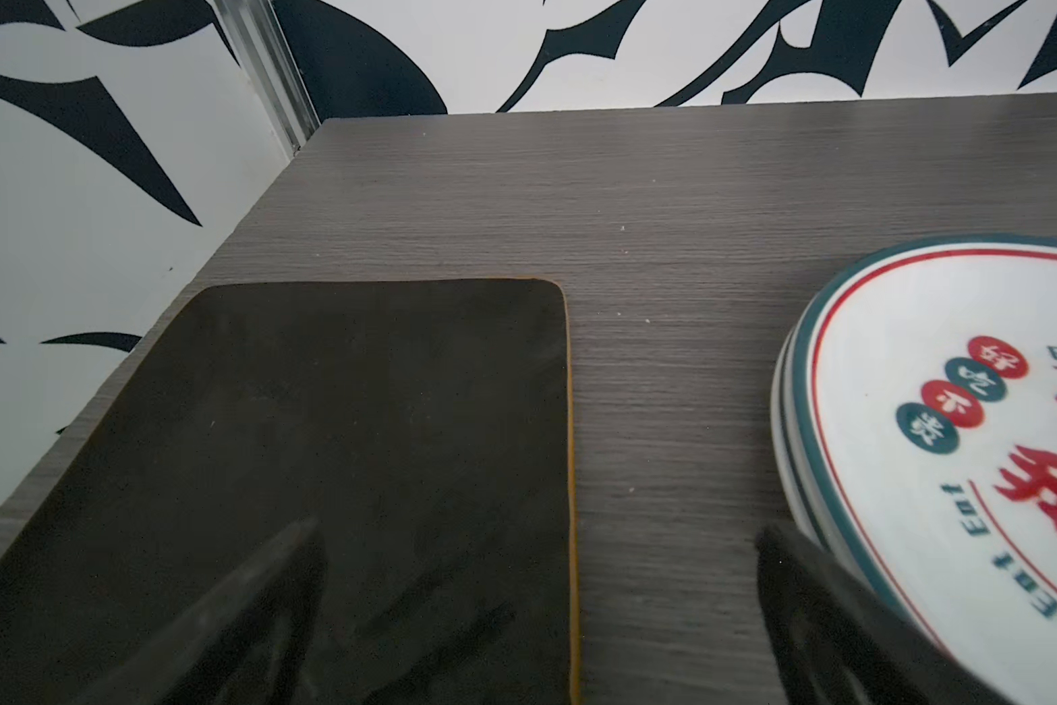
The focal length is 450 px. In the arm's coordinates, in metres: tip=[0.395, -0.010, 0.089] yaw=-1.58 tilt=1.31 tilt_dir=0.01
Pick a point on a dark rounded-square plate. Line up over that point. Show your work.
Dark rounded-square plate: at (326, 453)
Spot straight below the gripper: (548, 637)
Offset right in the image ≈ -0.088 m
Offset up in the image ≈ 0.060 m
Image right, in the arm's axes = (cos(yaw), sin(yaw)) = (cos(-1.58), sin(-1.58)) = (-0.009, -1.000)
Image up, in the arm's axes = (-sin(yaw), cos(yaw)) = (1.000, -0.009)
Move = offset right · image right + offset up · image up = -0.088 · (-0.009, -1.000) + 0.060 · (1.000, -0.009) = (0.061, 0.087) m
New position = tip + move = (0.395, -0.010) + (0.061, 0.087) = (0.456, 0.077) m
Length of the move = √(0.061² + 0.087²) = 0.106 m
Lined up before the move (within 0.02 m)? 0.106 ≥ 0.02, so no
